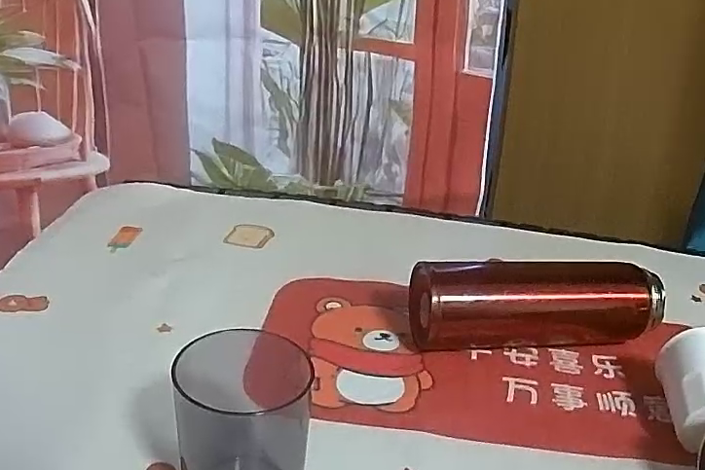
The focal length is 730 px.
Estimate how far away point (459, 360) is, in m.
0.510
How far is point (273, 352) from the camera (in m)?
0.362
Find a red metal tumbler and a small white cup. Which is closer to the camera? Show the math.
Red metal tumbler: at (461, 304), depth ≈ 49.1 cm
Small white cup: at (699, 361), depth ≈ 41.9 cm
Compare the depths: 41.9 < 49.1
Closer to the camera: small white cup
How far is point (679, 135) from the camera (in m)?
0.677
